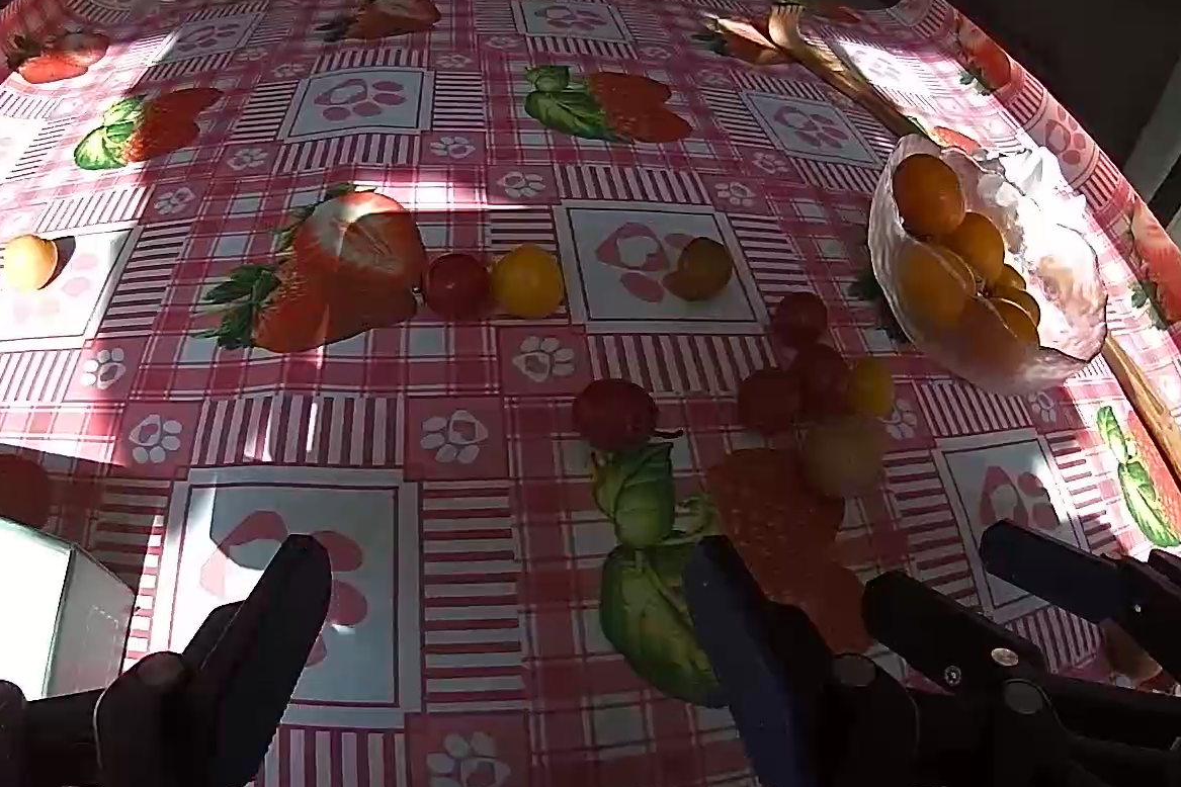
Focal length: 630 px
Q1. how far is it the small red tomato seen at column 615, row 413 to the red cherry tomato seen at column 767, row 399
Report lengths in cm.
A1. 4.7 cm.

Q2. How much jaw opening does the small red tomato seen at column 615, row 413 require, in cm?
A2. 2.5 cm.

